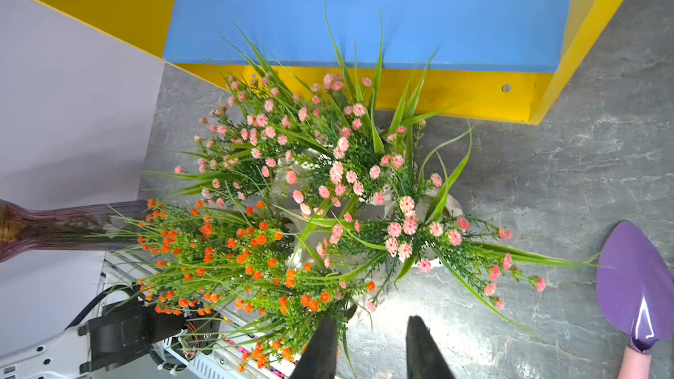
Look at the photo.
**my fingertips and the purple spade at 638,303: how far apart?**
It's 11.9 in.

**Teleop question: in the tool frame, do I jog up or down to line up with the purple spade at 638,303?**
It's down.

